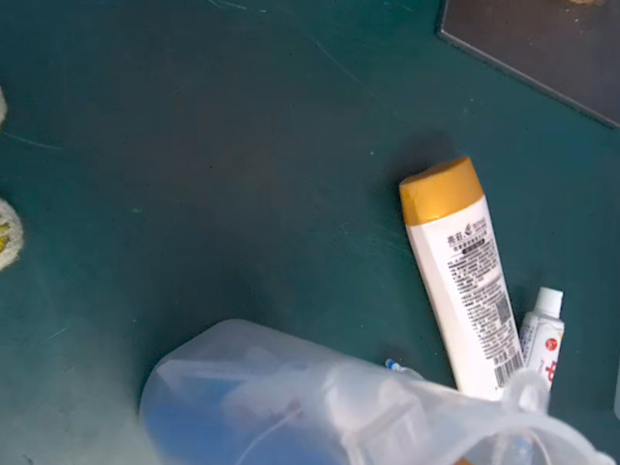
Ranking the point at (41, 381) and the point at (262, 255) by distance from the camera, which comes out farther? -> point at (262, 255)
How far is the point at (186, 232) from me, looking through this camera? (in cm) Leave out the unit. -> 20.3
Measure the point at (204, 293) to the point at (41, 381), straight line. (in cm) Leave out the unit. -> 6.8
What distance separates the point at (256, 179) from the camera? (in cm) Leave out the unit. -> 21.7
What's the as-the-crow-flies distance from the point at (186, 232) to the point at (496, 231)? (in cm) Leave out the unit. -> 16.5
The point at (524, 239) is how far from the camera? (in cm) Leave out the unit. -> 29.5
